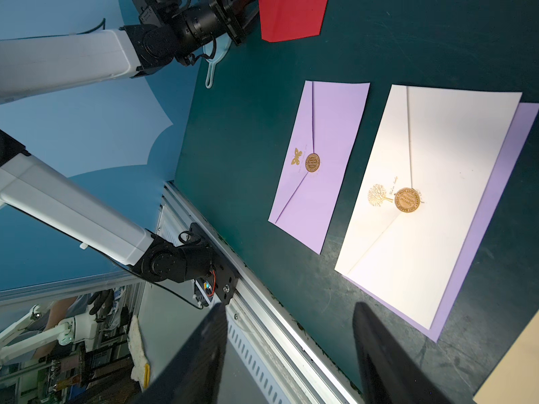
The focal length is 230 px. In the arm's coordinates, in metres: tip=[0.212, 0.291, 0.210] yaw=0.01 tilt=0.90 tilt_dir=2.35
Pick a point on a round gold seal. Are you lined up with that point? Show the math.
Round gold seal: at (406, 198)
Where the gripper would land if it went straight down: (408, 259)
Error right in the picture ≈ 0.003 m
Error up in the picture ≈ 0.061 m
Picture right, in the arm's axes = (cos(yaw), sin(yaw)) = (cos(0.01), sin(0.01)) = (1.000, 0.010)
Picture up, in the arm's axes = (-sin(yaw), cos(yaw)) = (-0.010, 1.000)
Move = error right × picture right + error up × picture up = 0.003 × (1.000, 0.010) + 0.061 × (-0.010, 1.000) = (0.002, 0.061) m
Target = tip + move = (0.212, 0.291) + (0.002, 0.061) = (0.214, 0.352) m
Distance to move = √(0.002² + 0.061²) = 0.061 m
Lined up (within 0.02 m)? 0.061 ≥ 0.02, so no
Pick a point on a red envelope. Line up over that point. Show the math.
Red envelope: at (292, 19)
Where the gripper would land if it went straight down: (408, 259)
Error right in the picture ≈ -0.152 m
Error up in the picture ≈ 0.352 m
Picture right, in the arm's axes = (cos(yaw), sin(yaw)) = (cos(0.01), sin(0.01)) = (1.000, 0.010)
Picture up, in the arm's axes = (-sin(yaw), cos(yaw)) = (-0.010, 1.000)
Move = error right × picture right + error up × picture up = -0.152 × (1.000, 0.010) + 0.352 × (-0.010, 1.000) = (-0.156, 0.350) m
Target = tip + move = (0.212, 0.291) + (-0.156, 0.350) = (0.056, 0.641) m
Distance to move = √((-0.156)² + 0.350²) = 0.383 m
Lined up to begin with (within 0.02 m)? 0.383 ≥ 0.02, so no
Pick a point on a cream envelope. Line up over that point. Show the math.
Cream envelope: at (442, 129)
Where the gripper would land if it went straight down: (408, 259)
Error right in the picture ≈ 0.040 m
Error up in the picture ≈ 0.125 m
Picture right, in the arm's axes = (cos(yaw), sin(yaw)) = (cos(0.01), sin(0.01)) = (1.000, 0.010)
Picture up, in the arm's axes = (-sin(yaw), cos(yaw)) = (-0.010, 1.000)
Move = error right × picture right + error up × picture up = 0.040 × (1.000, 0.010) + 0.125 × (-0.010, 1.000) = (0.039, 0.125) m
Target = tip + move = (0.212, 0.291) + (0.039, 0.125) = (0.251, 0.416) m
Distance to move = √(0.039² + 0.125²) = 0.131 m
Lined up to begin with (within 0.02 m)? 0.131 ≥ 0.02, so no
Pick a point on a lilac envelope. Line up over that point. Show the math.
Lilac envelope: at (332, 103)
Where the gripper would land if it went straight down: (408, 259)
Error right in the picture ≈ -0.083 m
Error up in the picture ≈ 0.192 m
Picture right, in the arm's axes = (cos(yaw), sin(yaw)) = (cos(0.01), sin(0.01)) = (1.000, 0.010)
Picture up, in the arm's axes = (-sin(yaw), cos(yaw)) = (-0.010, 1.000)
Move = error right × picture right + error up × picture up = -0.083 × (1.000, 0.010) + 0.192 × (-0.010, 1.000) = (-0.085, 0.191) m
Target = tip + move = (0.212, 0.291) + (-0.085, 0.191) = (0.127, 0.482) m
Distance to move = √((-0.085)² + 0.191²) = 0.209 m
Lined up to begin with (within 0.02 m)? 0.209 ≥ 0.02, so no
